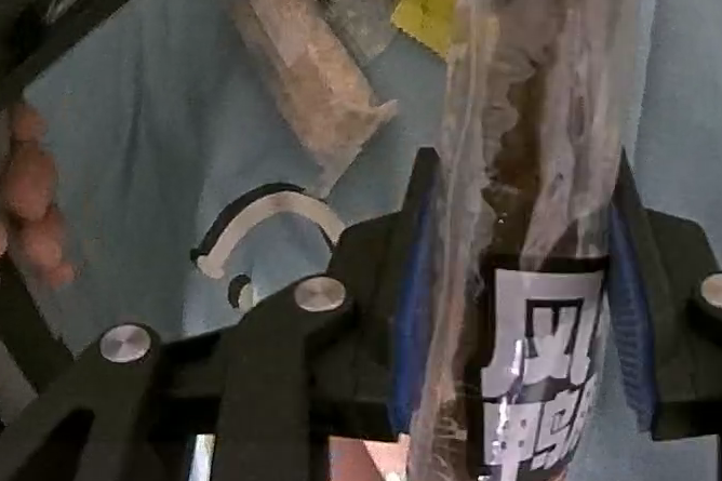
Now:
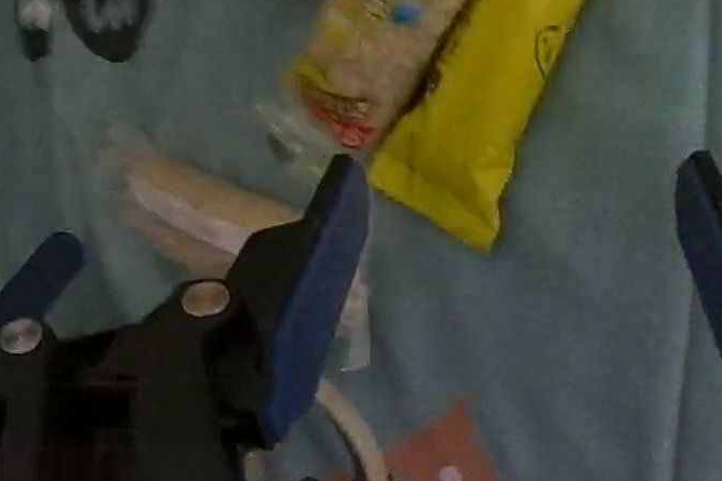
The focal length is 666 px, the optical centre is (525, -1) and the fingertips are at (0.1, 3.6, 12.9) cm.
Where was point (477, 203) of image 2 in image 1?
[474, 42]
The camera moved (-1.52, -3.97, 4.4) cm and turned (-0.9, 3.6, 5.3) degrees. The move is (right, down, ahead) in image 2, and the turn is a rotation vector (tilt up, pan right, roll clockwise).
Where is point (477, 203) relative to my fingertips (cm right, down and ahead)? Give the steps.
In image 1: (474, 42)
Lens distortion: small
Corrected for the turn = (474, 42) rotated by (0.9, -3.6, -5.3) degrees = (436, 38)
Disparity in y = 38 − 203 = -165 px
Pixels from centre = 38 − (-1) = 39 px
Depth = (focal length × move down − pixels from centre × move ahead) ÷ disparity = (666 × (-3.97) − 39 × 4.4) ÷ (-165) = (-2644.02 − 171.6) ÷ (-165) = -2815.62 ÷ (-165) = 17.1 cm
Right of the camera ≈ -1.3 cm
Down from the camera ≈ 5.4 cm
From the fingertips = (right, down, depth) − fingertips = (-1.3, 5.4, 17.1) − (0.1, 3.6, 12.9) = (-1.4, 1.8, 4.2) cm
Between the fingers? no
